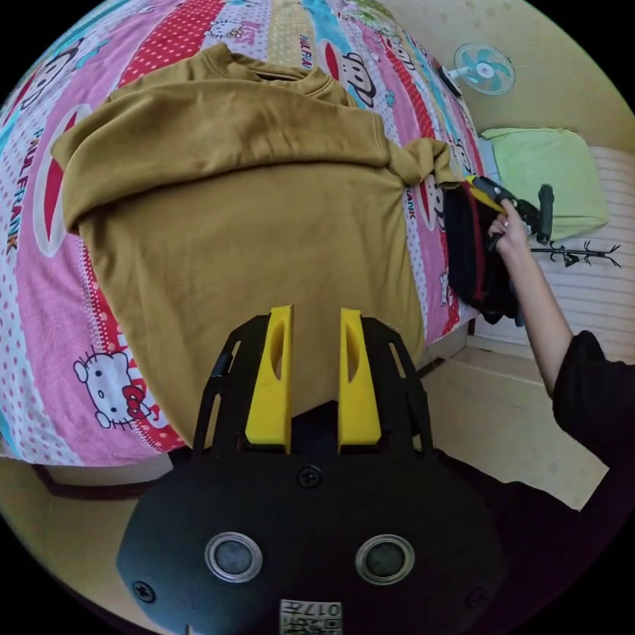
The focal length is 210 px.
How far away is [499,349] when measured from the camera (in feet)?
6.214

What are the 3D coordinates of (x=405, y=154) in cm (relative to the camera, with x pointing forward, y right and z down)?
(30.0, 16.3, -30.2)

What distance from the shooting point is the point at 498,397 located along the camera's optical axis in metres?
1.219

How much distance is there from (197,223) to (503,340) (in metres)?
2.977

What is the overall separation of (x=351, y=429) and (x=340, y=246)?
0.811 ft

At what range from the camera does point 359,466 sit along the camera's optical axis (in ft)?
0.160

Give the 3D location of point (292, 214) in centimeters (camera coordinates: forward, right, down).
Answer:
(23.0, -3.0, -12.2)

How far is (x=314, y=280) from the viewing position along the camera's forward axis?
255 millimetres

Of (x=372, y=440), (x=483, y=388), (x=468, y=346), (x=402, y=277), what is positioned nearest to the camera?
(x=372, y=440)

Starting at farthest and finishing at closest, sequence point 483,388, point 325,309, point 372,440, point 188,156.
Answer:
point 483,388 → point 325,309 → point 188,156 → point 372,440

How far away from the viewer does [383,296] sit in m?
0.340

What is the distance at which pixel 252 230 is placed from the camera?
20.7 centimetres

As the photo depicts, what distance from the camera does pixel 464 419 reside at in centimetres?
115.3

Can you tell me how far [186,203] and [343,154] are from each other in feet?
0.735

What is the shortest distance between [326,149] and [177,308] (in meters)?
0.272

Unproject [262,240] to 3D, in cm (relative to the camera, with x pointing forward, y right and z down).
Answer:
(21.5, -6.0, -8.3)

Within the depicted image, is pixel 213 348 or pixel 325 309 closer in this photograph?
pixel 213 348

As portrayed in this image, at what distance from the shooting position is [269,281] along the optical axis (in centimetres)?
22.4

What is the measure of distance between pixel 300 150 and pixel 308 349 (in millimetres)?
254

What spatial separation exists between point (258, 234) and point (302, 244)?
2.20 inches

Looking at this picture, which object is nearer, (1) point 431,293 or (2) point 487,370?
(1) point 431,293

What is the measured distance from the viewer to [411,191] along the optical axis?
0.389m
